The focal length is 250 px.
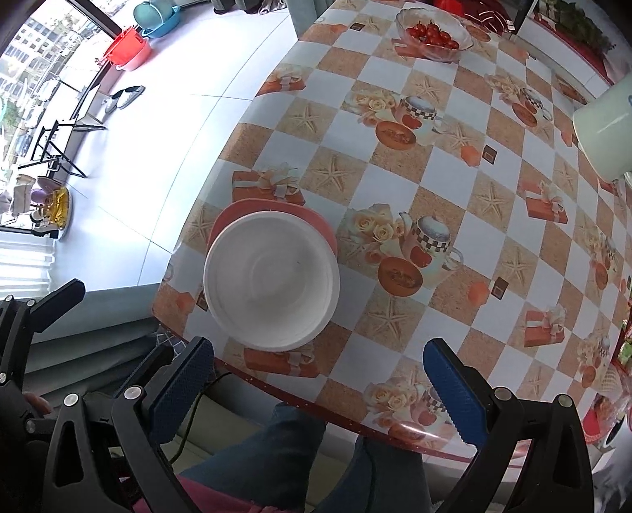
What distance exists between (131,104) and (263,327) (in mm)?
1722

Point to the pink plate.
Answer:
(271, 205)

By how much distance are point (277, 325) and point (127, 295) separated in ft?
2.331

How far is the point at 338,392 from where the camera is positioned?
0.275 metres

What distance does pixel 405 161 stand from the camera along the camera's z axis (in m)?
0.285

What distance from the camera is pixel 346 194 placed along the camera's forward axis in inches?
11.51

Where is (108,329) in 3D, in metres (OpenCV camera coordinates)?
(-0.648, 0.218, 0.582)

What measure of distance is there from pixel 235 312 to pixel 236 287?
0.028m

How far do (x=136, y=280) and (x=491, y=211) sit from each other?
127.1 cm

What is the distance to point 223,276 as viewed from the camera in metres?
0.252

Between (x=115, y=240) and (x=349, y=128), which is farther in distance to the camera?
(x=115, y=240)

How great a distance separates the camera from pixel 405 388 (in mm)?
264

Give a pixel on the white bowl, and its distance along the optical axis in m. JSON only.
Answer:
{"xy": [271, 280], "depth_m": 0.277}

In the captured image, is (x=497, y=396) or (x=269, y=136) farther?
(x=269, y=136)

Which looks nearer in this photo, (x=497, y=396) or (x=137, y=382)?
(x=497, y=396)

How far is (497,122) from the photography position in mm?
269

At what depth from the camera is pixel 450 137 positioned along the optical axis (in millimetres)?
278

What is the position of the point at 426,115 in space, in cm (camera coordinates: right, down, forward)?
(14.6, -19.0, 28.5)

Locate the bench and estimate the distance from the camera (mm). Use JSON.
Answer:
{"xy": [501, 214], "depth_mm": 262}

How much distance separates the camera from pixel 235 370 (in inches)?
11.62
